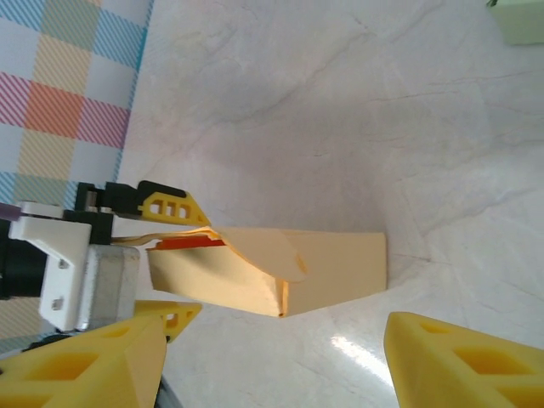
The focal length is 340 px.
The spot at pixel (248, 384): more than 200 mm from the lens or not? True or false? true
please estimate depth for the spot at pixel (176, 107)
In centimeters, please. 51.4 cm
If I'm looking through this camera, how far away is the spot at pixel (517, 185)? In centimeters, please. 18.4 cm
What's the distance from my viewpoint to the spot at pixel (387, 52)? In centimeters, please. 25.4 cm
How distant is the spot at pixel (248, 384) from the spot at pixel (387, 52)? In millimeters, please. 322 mm
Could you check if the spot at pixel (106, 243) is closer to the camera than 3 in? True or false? false
